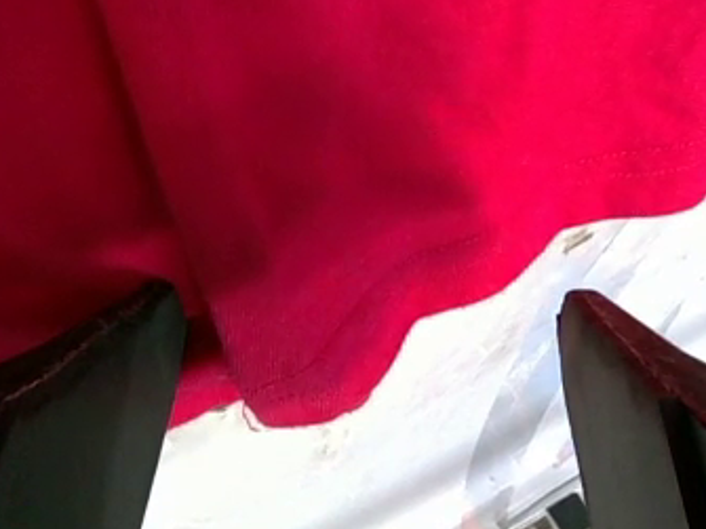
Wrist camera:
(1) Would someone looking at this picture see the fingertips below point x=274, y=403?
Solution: no
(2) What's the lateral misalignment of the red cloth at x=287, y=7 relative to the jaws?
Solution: 1.0 cm left
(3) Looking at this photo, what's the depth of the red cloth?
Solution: 11.4 cm
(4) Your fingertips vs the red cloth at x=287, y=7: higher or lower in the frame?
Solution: lower
